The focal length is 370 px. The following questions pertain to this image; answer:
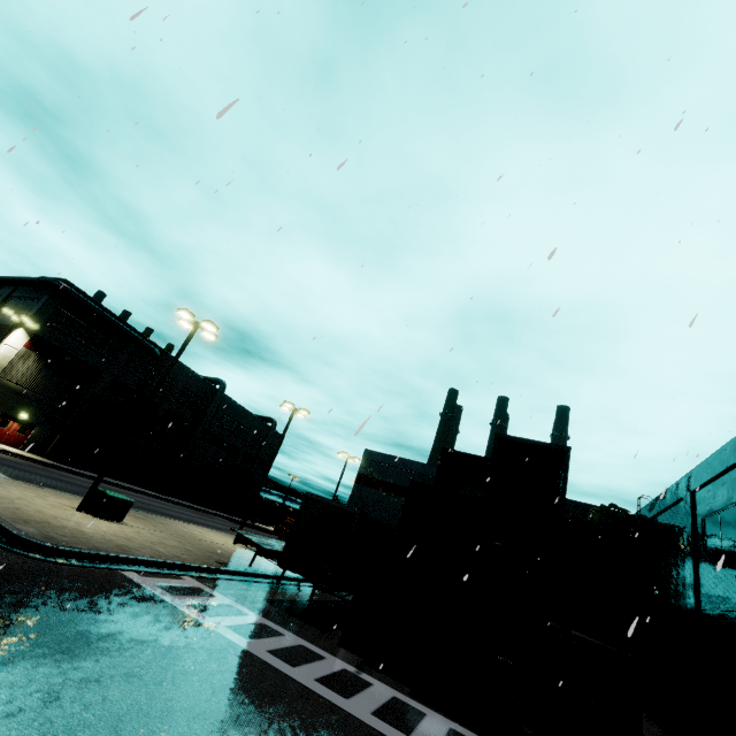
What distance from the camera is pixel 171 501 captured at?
139ft

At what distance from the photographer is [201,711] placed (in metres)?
5.54

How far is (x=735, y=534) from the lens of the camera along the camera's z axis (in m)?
14.0

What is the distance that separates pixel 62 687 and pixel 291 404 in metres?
22.2

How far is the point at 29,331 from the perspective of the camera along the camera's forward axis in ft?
107

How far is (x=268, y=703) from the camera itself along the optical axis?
6.49m

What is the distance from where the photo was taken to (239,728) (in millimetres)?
5469

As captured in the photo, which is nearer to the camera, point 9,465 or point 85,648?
point 85,648

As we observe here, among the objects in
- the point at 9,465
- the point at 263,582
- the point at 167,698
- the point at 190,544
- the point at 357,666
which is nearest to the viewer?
the point at 167,698

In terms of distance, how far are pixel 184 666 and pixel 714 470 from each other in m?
20.1

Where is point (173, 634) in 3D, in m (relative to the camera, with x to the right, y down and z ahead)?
(-4.14, 5.66, 7.82)

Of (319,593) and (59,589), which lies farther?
(319,593)

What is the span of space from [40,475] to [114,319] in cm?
1857

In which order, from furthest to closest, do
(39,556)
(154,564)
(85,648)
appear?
(154,564) → (39,556) → (85,648)

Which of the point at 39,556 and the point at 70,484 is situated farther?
the point at 70,484

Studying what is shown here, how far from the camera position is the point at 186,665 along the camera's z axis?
22.1 ft

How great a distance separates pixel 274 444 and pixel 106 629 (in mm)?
59710

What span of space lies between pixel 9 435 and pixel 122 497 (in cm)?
2609

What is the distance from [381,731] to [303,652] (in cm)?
338

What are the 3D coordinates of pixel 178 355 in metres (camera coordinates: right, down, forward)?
(-9.57, -0.61, 18.62)

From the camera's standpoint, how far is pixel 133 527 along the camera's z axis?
16797mm

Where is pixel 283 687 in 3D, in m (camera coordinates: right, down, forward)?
(-1.68, 6.35, 7.32)

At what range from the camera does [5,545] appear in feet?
29.6
